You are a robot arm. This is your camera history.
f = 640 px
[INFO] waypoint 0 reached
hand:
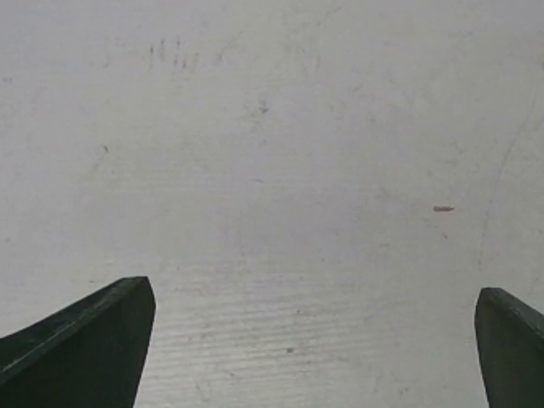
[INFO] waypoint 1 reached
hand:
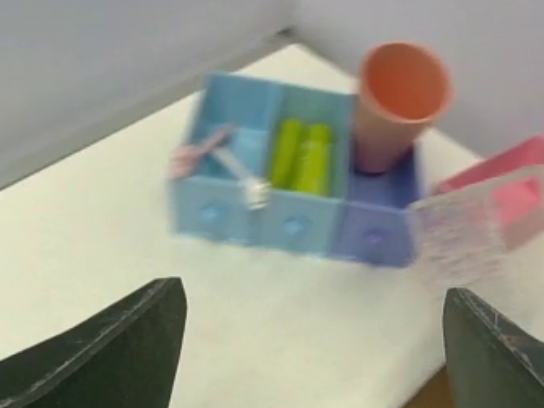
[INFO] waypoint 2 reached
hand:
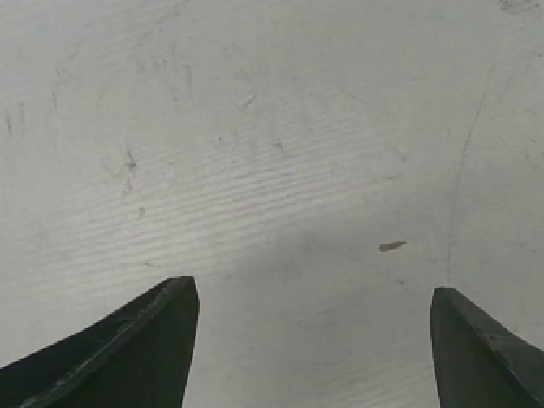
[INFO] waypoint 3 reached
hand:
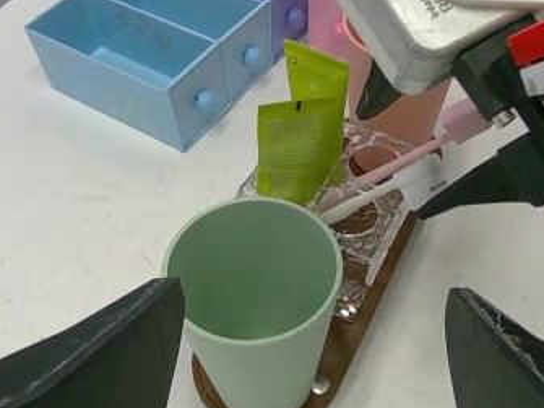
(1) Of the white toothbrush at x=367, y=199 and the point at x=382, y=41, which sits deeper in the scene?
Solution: The white toothbrush at x=367, y=199.
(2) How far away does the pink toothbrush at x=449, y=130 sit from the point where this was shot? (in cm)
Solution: 38.0 cm.
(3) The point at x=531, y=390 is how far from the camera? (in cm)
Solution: 8.1 cm.
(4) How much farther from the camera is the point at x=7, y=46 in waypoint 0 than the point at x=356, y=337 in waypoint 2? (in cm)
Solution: 11.3 cm.
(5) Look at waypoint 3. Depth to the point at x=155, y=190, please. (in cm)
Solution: 55.3 cm.
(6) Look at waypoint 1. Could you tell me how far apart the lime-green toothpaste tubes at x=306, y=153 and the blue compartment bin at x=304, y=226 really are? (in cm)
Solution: 11.2 cm.
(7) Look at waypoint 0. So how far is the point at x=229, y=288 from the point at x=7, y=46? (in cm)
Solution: 20.2 cm.
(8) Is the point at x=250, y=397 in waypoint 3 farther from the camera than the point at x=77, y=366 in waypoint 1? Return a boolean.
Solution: True
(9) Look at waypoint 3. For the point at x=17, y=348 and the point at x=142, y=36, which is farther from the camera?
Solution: The point at x=142, y=36.
